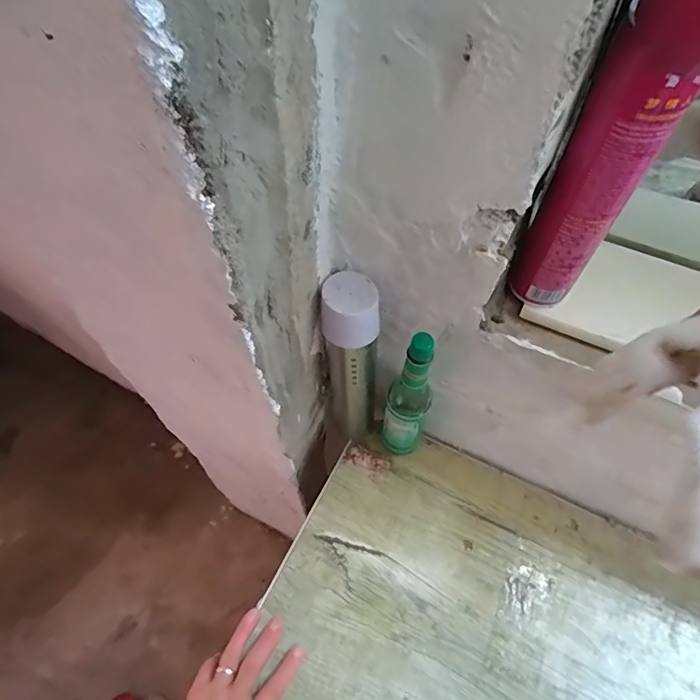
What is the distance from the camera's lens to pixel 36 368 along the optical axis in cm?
130.1

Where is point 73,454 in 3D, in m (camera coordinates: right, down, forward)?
(-0.780, 0.293, 1.340)

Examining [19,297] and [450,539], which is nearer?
[450,539]

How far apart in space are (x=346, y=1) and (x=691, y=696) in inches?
26.65

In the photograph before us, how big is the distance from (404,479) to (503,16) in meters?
0.495

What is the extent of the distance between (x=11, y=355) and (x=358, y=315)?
1.249m

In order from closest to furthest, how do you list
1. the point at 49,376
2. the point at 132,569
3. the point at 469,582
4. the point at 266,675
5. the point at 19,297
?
the point at 266,675 → the point at 469,582 → the point at 132,569 → the point at 49,376 → the point at 19,297

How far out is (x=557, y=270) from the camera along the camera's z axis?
0.370 metres

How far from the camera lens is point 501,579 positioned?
0.537 metres

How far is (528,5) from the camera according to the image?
0.215 metres

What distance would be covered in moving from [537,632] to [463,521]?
0.131 m

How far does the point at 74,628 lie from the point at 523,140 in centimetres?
133.6

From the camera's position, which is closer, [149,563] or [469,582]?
[469,582]

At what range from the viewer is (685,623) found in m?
0.516

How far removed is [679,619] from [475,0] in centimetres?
62.3

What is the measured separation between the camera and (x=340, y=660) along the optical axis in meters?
0.494

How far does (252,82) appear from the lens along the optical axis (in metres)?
0.211

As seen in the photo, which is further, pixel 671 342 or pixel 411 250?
pixel 411 250

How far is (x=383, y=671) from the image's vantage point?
1.604 feet

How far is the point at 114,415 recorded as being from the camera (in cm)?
139.9

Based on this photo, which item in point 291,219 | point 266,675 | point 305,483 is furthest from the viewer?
point 305,483

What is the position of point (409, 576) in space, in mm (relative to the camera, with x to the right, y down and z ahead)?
(67, 257, 541)

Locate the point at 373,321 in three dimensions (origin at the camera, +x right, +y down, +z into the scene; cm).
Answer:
(2.1, -2.6, 42.5)
